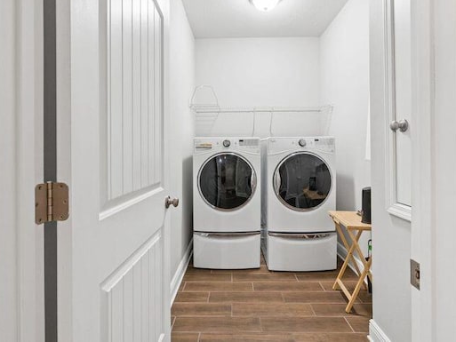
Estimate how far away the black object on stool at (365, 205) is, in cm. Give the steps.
Edges: (366, 187), (366, 223)
True span parallel to the image plane ≈ 25.2 cm
Span in the image = 223 - 187 = 36 px
Focal length ≈ 320 px
Depth = focal length × true span / span in the image = 320 × 25.2 / 36 = 224.0 cm
